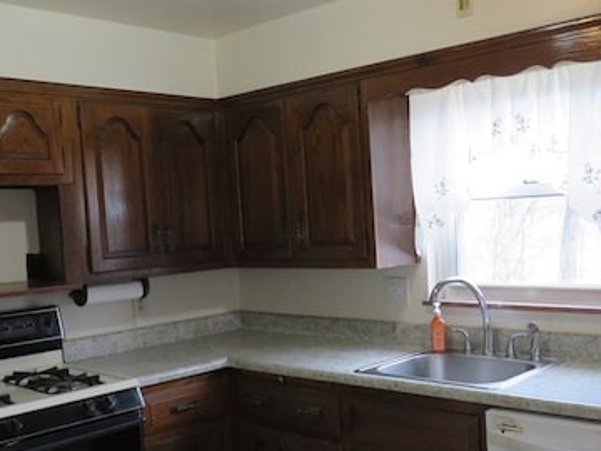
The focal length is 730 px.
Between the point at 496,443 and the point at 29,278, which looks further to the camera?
the point at 29,278

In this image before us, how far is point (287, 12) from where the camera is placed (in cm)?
340

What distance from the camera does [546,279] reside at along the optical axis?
284cm

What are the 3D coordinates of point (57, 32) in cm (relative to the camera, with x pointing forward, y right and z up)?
(326, -103, 82)

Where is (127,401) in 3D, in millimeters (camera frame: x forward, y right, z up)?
(2791, -653, -669)

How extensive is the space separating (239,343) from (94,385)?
0.88 meters

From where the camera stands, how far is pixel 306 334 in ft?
11.9

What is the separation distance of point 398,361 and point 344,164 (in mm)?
853

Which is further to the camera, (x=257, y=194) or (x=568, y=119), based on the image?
(x=257, y=194)

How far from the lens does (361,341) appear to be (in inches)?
132

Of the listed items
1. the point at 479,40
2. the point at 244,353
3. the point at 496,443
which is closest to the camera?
the point at 496,443

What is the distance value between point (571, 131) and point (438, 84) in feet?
1.79

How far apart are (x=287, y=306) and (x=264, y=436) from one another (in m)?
0.84

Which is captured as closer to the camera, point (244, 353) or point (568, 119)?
point (568, 119)

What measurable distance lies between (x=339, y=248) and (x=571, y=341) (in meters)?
1.03

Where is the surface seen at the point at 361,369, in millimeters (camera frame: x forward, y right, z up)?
(2765, 233, -552)

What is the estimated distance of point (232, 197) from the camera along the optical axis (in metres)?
3.63

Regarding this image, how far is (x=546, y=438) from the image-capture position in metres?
2.15

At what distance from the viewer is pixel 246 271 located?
3981 millimetres

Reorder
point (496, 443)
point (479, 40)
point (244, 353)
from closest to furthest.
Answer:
point (496, 443), point (479, 40), point (244, 353)

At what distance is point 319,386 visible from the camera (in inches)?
111

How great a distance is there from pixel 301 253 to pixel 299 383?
65cm

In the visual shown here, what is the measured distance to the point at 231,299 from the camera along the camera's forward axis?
400cm
